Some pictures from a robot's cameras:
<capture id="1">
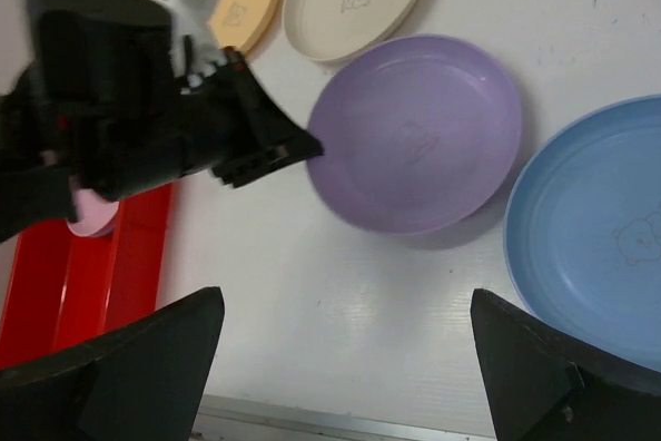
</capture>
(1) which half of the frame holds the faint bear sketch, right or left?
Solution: Right.
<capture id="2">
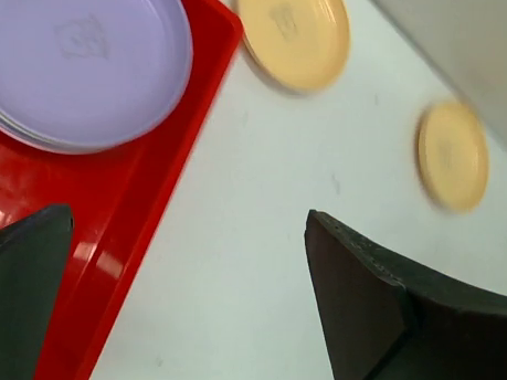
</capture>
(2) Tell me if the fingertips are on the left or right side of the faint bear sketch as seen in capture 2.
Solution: Right.
